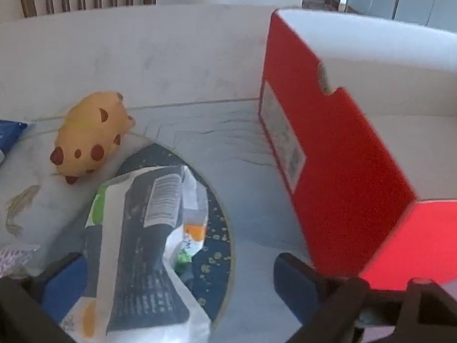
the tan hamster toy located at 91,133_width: 4.7 centimeters.
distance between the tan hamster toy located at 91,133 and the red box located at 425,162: 31.4 centimeters.
